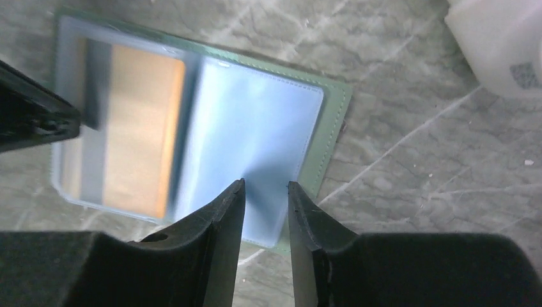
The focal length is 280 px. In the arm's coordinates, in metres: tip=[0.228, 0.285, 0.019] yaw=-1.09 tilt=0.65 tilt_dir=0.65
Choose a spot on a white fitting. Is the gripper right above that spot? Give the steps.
White fitting: at (499, 45)
Spot straight below the gripper: (267, 183)
Error right in the picture ≈ 0.093 m
Error up in the picture ≈ 0.068 m
Picture right, in the arm's axes = (cos(yaw), sin(yaw)) = (cos(-1.09), sin(-1.09)) = (0.462, -0.887)
Picture up, in the arm's axes = (-sin(yaw), cos(yaw)) = (0.887, 0.462)
Move = error right * picture right + error up * picture up = 0.093 * (0.462, -0.887) + 0.068 * (0.887, 0.462) = (0.103, -0.051) m
Goal = tip + move = (0.228, 0.285) + (0.103, -0.051) = (0.331, 0.234) m
Distance to move = sqrt(0.103^2 + (-0.051)^2) = 0.115 m
Lined up (within 0.02 m)? 0.115 >= 0.02, so no
